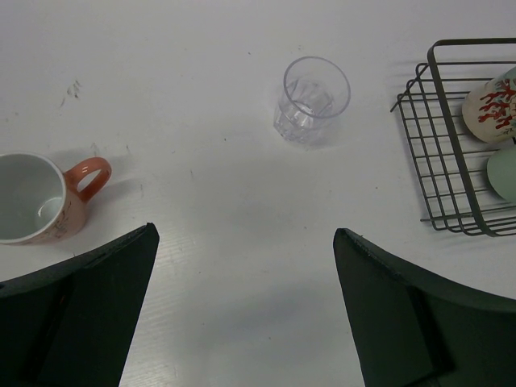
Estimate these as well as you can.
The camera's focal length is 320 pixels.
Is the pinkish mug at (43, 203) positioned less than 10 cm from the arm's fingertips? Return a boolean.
false
